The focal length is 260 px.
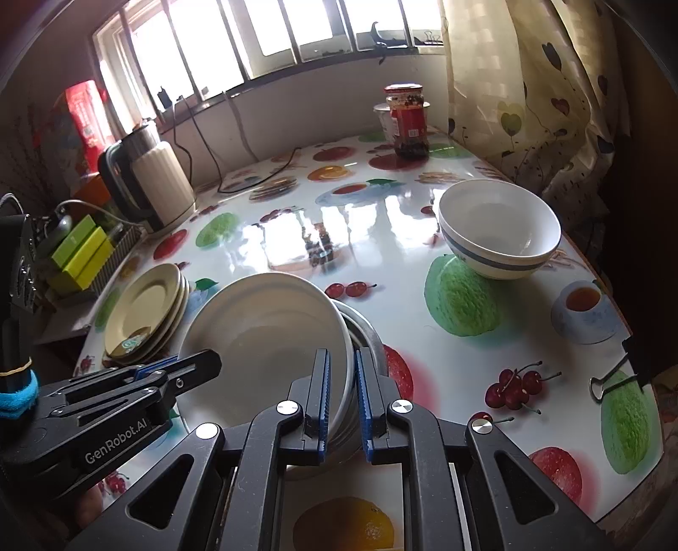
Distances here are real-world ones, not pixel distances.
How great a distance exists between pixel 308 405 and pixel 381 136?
629mm

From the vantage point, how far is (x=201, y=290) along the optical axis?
299mm

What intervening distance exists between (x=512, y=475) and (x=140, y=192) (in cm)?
61.1

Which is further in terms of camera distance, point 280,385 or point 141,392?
point 280,385

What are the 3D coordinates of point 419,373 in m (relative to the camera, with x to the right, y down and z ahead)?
(0.058, 0.062, 0.176)

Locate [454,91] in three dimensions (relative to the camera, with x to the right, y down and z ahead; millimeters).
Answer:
(262, -447, 425)

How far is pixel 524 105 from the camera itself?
32.1cm

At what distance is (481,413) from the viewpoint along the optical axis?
0.143m

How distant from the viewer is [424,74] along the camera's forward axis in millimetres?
469

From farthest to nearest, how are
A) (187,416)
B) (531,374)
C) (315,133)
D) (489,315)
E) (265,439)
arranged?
(315,133)
(489,315)
(531,374)
(187,416)
(265,439)

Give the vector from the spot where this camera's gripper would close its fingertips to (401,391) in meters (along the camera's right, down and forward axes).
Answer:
(0.043, 0.036, 0.041)

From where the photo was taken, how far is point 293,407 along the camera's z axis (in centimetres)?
7.9

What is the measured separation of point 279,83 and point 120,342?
64.0cm

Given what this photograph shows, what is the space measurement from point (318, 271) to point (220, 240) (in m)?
0.199

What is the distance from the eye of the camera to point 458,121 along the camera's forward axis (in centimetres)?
46.5

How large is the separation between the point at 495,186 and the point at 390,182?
0.186 m

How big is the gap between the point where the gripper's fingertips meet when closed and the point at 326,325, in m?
0.025

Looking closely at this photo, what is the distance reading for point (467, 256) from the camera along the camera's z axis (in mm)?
176

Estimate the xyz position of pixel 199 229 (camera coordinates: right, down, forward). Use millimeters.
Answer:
(-255, -108, 421)

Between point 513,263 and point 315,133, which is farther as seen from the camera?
point 315,133

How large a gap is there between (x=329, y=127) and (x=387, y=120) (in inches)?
8.37

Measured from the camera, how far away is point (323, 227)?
323 millimetres

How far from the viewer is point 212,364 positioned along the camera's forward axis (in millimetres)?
146

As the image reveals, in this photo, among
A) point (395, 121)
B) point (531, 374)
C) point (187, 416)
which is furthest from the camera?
point (395, 121)

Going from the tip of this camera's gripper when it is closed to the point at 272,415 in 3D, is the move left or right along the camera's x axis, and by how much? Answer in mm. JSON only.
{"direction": "left", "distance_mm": 23}

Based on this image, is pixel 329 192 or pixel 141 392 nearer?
pixel 141 392

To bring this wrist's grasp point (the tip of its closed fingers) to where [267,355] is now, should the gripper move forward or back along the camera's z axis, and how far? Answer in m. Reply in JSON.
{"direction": "forward", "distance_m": 0.037}
